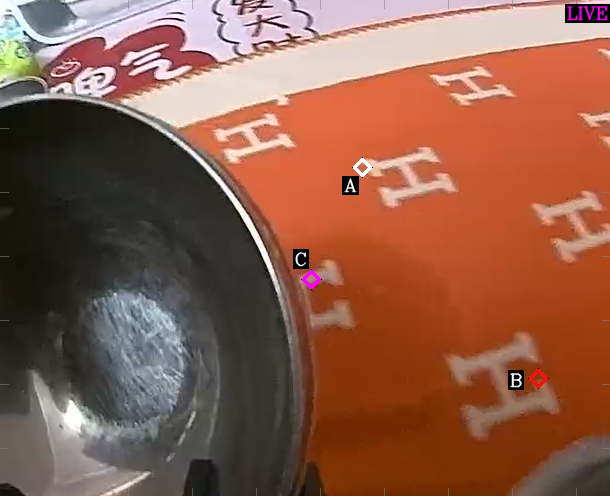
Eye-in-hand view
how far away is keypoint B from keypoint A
About 0.175 meters.
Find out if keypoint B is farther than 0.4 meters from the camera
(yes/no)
No.
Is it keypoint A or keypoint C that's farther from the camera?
Keypoint A.
